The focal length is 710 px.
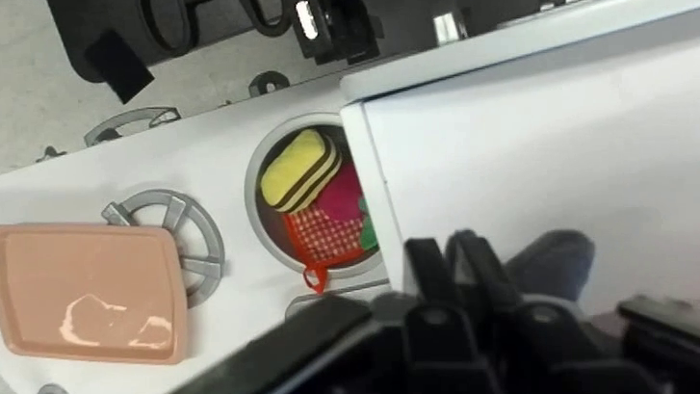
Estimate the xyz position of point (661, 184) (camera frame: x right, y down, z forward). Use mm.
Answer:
(110, -4, 254)

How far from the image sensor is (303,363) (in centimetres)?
11.1

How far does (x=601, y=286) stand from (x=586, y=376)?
6.91 inches

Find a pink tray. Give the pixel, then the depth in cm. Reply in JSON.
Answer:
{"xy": [86, 291], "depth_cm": 72.4}

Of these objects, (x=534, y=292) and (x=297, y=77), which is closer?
(x=534, y=292)

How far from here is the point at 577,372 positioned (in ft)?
0.338

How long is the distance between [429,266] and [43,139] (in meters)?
1.215

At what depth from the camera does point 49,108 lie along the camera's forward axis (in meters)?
1.214

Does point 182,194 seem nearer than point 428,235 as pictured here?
No

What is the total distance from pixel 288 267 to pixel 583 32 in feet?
1.719

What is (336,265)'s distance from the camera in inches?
27.38

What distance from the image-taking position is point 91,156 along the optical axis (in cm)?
72.3

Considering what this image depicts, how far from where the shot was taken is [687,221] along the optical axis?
255 millimetres

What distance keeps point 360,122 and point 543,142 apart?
0.220 ft

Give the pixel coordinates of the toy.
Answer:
(556, 262)

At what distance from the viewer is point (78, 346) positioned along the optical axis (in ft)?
2.425

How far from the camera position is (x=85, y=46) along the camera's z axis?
0.426 meters

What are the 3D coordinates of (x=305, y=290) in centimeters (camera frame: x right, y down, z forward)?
(-4.4, 9.3, 70.1)

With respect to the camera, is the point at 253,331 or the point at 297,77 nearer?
the point at 253,331
